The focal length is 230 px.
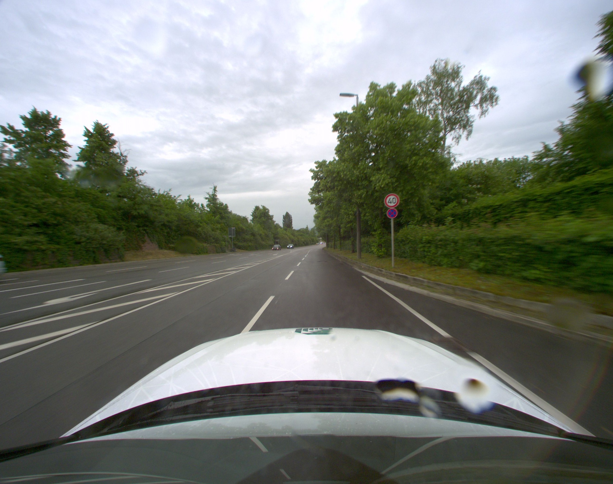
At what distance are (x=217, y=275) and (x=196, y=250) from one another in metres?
20.8

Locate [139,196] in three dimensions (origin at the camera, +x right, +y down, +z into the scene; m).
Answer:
(-16.39, -4.13, 21.97)

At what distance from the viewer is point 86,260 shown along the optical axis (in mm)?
15779

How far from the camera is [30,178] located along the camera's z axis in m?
14.9

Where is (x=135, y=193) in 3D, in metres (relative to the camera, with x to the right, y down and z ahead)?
(-16.67, -4.39, 21.80)

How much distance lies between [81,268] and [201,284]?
41.0ft

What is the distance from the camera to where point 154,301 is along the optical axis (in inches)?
241

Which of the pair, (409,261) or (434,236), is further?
(409,261)

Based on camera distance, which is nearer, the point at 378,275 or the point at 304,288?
the point at 304,288

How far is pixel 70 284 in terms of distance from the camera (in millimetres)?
9236

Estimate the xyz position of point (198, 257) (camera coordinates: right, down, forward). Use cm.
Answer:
(-1357, 199, 2763)

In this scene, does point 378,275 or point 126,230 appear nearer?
point 378,275

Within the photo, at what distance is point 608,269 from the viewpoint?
3.52 meters

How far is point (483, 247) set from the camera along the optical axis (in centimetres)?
608

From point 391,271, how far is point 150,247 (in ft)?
84.0

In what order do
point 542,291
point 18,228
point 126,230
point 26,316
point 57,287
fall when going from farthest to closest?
point 126,230, point 18,228, point 57,287, point 26,316, point 542,291

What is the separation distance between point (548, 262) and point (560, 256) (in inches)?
11.0

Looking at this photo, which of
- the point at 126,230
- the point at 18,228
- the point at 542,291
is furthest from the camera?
the point at 126,230

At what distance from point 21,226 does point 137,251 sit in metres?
10.1

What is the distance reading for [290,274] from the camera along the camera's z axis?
11.3m

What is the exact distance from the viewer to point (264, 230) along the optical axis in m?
64.5

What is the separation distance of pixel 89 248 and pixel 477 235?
73.5 ft

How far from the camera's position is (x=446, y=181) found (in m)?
15.6
